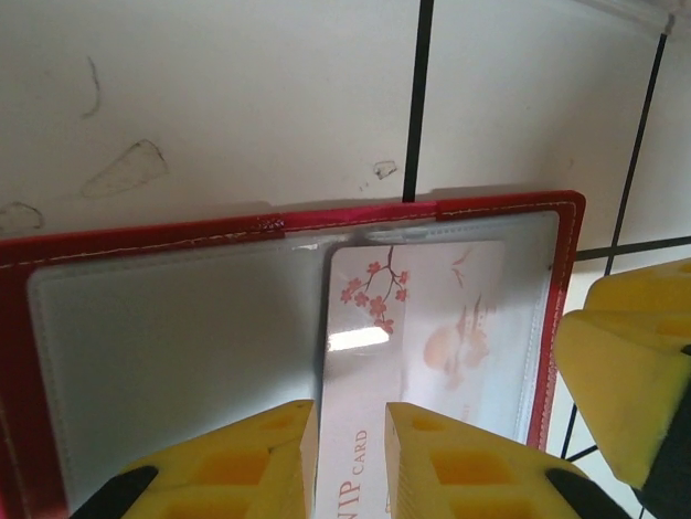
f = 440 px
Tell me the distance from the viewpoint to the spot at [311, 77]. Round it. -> 9 centimeters.
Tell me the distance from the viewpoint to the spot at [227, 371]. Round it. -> 10 centimeters.
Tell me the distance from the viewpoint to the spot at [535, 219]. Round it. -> 14 centimeters.
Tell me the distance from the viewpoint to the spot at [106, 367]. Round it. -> 9 centimeters.
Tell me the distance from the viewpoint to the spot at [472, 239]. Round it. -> 12 centimeters.
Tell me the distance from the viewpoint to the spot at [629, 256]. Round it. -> 17 centimeters.
